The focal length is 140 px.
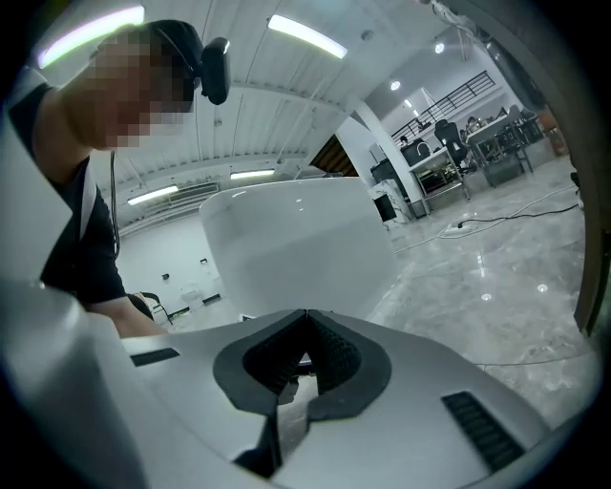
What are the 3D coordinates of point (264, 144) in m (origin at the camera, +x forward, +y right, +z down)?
(3.051, -1.005, -2.296)

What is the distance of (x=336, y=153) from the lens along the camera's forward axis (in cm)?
406.6

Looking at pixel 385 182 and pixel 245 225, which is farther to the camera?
pixel 385 182

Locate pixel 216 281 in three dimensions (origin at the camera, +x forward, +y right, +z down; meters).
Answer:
(3.059, -2.166, 1.006)

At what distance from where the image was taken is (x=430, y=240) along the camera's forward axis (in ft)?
2.99

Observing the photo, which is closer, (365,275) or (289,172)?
(365,275)

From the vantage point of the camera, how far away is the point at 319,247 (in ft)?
1.52

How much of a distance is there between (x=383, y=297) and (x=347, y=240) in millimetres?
317

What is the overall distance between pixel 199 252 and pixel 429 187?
563.5 centimetres

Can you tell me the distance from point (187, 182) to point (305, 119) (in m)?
3.23

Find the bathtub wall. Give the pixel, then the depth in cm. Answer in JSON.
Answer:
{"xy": [296, 244], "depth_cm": 42.2}

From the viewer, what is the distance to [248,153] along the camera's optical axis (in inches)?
121.16

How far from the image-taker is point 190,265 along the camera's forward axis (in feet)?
10.73

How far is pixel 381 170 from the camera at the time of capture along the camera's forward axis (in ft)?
9.04

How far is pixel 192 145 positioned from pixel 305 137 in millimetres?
2672

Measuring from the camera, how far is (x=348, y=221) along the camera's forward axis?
1.884 ft

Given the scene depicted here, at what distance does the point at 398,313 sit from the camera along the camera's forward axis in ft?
1.37

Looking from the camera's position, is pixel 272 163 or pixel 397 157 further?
pixel 272 163
